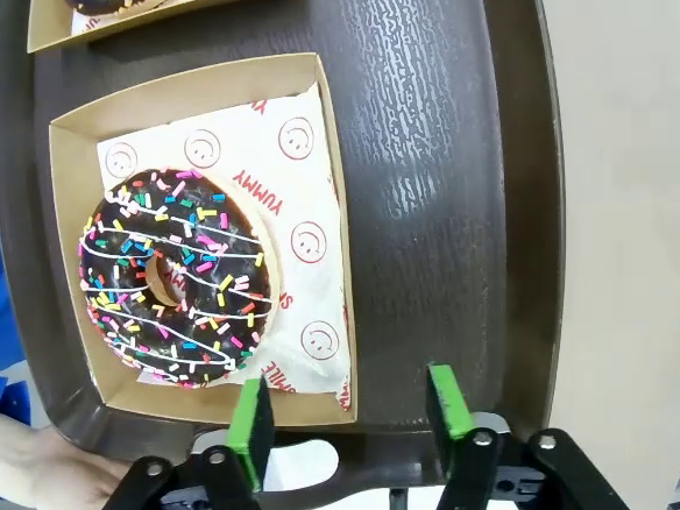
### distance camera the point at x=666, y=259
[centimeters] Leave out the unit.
34.1

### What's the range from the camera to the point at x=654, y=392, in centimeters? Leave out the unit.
36.5

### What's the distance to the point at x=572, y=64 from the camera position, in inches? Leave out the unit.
12.8

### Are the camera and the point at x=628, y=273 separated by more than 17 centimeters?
yes

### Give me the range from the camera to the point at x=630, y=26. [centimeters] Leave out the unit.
30.4

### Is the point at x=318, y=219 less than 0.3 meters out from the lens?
yes

